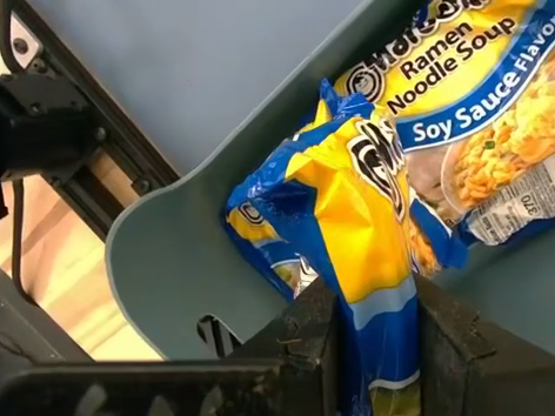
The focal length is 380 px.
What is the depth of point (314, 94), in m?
0.20
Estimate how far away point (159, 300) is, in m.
0.19
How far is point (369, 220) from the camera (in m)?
0.07
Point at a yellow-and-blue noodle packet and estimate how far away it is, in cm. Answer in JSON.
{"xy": [326, 188], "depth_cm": 7.6}
